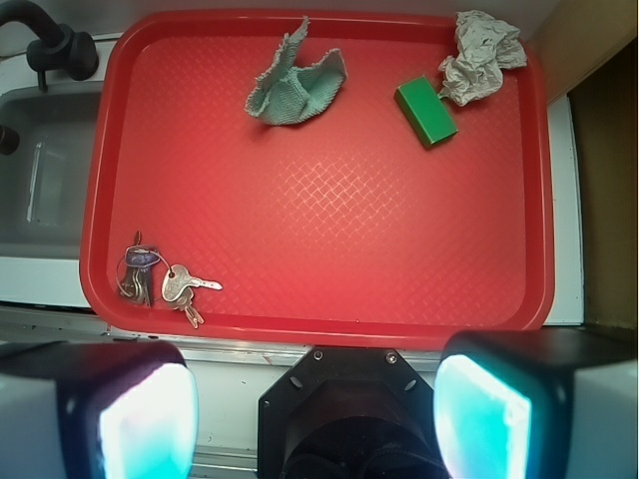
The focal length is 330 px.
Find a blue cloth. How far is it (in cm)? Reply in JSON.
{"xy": [292, 87], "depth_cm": 29.1}
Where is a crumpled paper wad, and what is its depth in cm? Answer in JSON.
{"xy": [481, 56], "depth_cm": 28.4}
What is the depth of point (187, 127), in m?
0.318
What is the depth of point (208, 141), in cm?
31.6
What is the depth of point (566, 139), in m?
0.315
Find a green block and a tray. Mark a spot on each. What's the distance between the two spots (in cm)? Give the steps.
Green block: pixel (424, 111), depth ≈ 30.0 cm
Tray: pixel (319, 334), depth ≈ 27.9 cm
Gap across the image ≈ 22.3 cm
Depth gap = 30.0 - 27.9 = 2.1 cm
Distance = √(gap across the image² + depth gap²) = √(22.3² + 2.1²) = 22.4 cm
